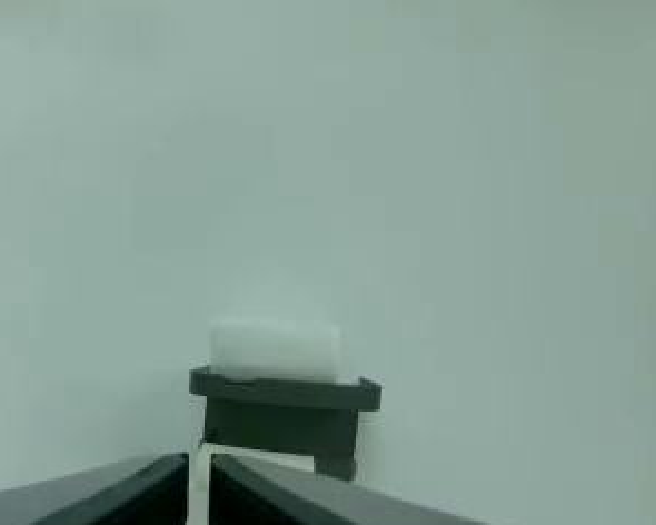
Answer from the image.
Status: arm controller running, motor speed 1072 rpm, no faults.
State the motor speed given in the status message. 1072 rpm
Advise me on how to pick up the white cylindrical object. Grip it gently around its middle and lift it clear of the dark holder's raised ends.
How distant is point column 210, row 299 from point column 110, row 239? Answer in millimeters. Just about 157 mm.
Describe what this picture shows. A white cylindrical object sits on a dark holder against a plain pale surface, with dark gripper fingers at the bottom edge.
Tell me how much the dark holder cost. I can't tell its price from the photo.
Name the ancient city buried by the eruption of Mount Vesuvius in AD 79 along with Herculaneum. Pompeii
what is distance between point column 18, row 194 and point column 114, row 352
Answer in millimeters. Close to 308 mm.
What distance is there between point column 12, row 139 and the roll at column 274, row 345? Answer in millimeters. About 564 mm apart.
